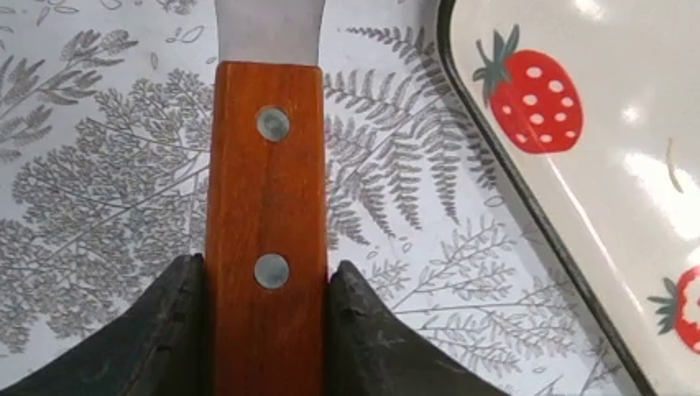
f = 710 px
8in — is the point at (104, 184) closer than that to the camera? no
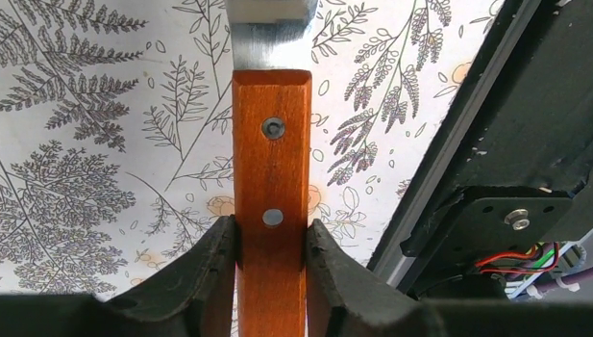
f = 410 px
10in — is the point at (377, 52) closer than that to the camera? yes
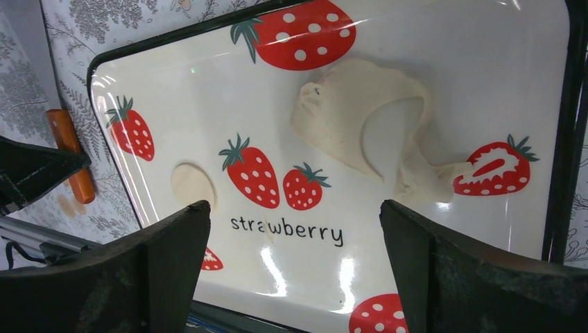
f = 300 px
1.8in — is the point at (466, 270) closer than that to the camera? no
